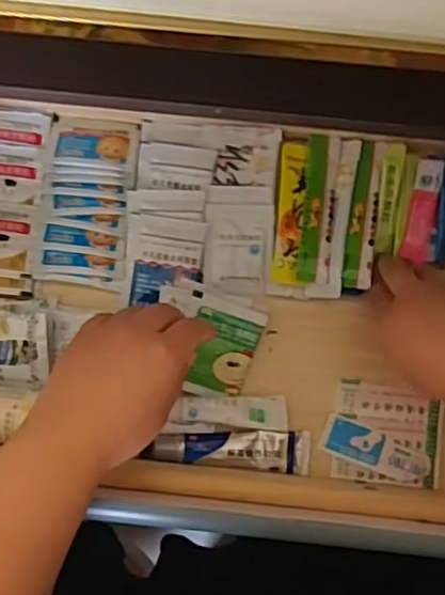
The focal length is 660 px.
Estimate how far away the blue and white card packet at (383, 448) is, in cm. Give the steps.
Endpoints: (325, 430), (430, 471)
Actual size ≈ 8.4 cm
Size in pixels = √((430 − 325)² + (471 − 430)²) = 113 px
Distance = focal length × actual size / size in pixels = 660 × 8.4 / 113 = 49.1 cm
